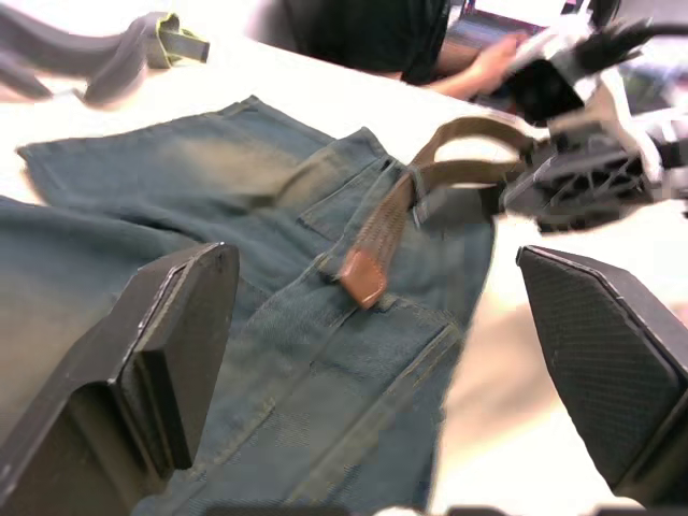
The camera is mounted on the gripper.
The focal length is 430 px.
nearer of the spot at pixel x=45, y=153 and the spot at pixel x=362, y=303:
The spot at pixel x=362, y=303
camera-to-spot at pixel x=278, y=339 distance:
260 millimetres
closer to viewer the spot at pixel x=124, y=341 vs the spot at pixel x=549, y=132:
The spot at pixel x=124, y=341
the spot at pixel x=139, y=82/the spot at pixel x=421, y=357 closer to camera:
The spot at pixel x=421, y=357
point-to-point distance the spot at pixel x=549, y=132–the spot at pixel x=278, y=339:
198 millimetres
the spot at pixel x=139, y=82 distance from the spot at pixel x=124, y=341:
542 millimetres
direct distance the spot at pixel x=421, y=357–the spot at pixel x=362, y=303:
50 millimetres
